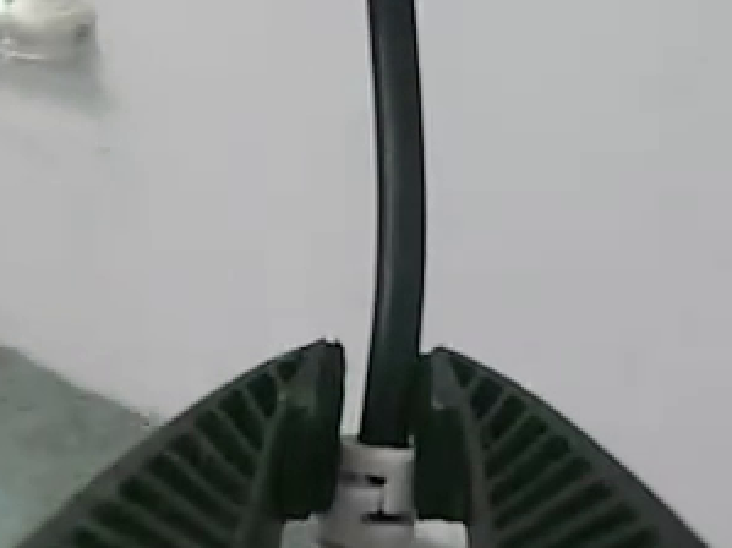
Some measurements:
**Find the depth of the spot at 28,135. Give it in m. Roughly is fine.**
about 0.72m

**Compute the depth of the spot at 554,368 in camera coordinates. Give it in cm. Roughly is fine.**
about 54cm

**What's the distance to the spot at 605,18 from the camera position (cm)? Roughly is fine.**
about 45cm

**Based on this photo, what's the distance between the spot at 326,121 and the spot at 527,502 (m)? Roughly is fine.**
about 0.48m

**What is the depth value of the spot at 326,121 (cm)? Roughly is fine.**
about 57cm

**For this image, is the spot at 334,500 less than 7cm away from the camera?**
no

